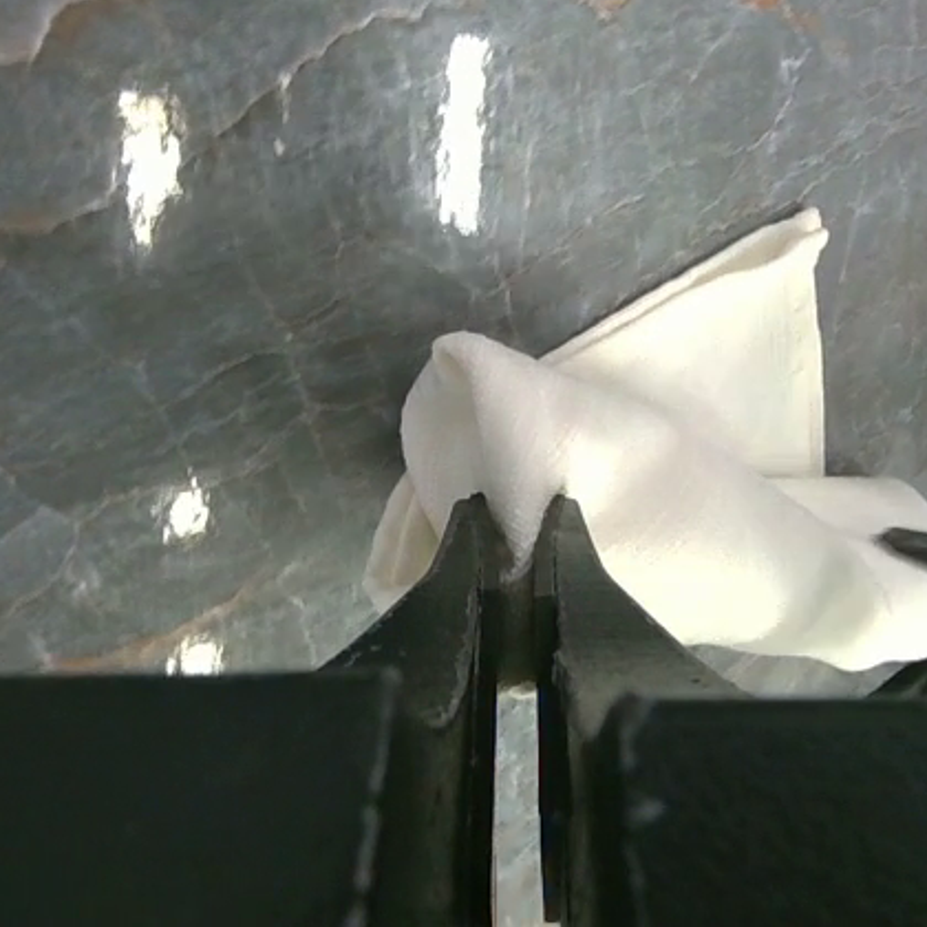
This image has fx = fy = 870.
- aligned with the cloth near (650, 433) within 0.05 m?
a: No
b: Yes
- b
- What distance along the pointing axis separates the jaws from the cloth?
a: 0.030 m
b: 0.103 m
c: 0.055 m
- a
